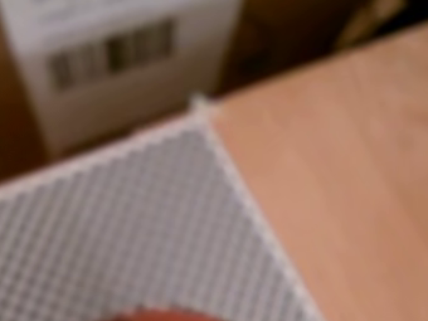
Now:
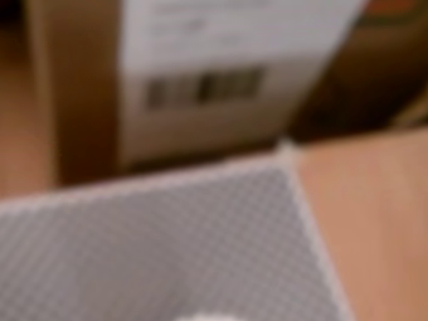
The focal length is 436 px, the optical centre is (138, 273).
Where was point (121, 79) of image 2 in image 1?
[18, 62]
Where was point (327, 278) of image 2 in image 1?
[268, 242]
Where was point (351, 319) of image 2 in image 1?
[301, 281]
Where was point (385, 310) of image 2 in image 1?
[338, 264]
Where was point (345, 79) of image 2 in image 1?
[269, 16]
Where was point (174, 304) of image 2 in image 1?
[100, 304]
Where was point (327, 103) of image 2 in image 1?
[257, 46]
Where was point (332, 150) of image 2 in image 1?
[254, 97]
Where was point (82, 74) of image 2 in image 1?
out of view
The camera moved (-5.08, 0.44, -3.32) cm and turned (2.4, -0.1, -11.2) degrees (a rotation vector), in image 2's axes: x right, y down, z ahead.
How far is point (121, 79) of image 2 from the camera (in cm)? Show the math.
Same point in image 1: (18, 62)
Lens distortion: small
Without the rotation = (18, 62) rotated by (-2.4, 0.1, 11.2) degrees = (62, 65)
Shift in x = 62 - 121 = -59 px
Pixels from centre = 62 - 138 = -76 px
Depth = (focal length × move right - pixels from centre × move ahead) / shift = (436 × (-5.08) - (-76) × (-3.32)) / (-59) = (-2214.88 - 252.32) / (-59) = -2467.2 / (-59) = 41.8 cm
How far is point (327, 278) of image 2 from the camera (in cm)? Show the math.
Same point in image 1: (268, 242)
Lens distortion: small
Without the rotation = (268, 242) rotated by (-2.4, 0.1, 11.2) degrees = (270, 286)
Shift in x = 270 - 327 = -57 px
Pixels from centre = 270 - 138 = 132 px
Depth = (focal length × move right - pixels from centre × move ahead) / shift = (436 × (-5.08) - 132 × (-3.32)) / (-57) = (-2214.88 - (-438.24)) / (-57) = -1776.64 / (-57) = 31.2 cm
